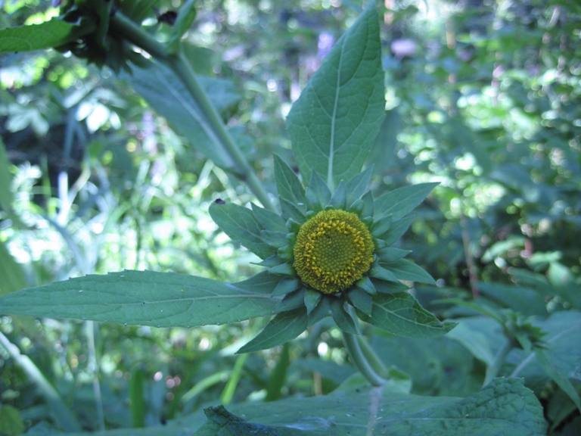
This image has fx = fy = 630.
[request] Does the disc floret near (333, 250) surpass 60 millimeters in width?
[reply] no
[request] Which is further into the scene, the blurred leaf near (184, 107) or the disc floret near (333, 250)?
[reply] Probably the blurred leaf.
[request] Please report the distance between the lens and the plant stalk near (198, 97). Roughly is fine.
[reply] 250 millimeters.
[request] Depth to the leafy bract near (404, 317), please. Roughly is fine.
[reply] 190 millimeters.
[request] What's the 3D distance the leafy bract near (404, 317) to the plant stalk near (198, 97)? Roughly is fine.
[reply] Roughly 122 millimeters.
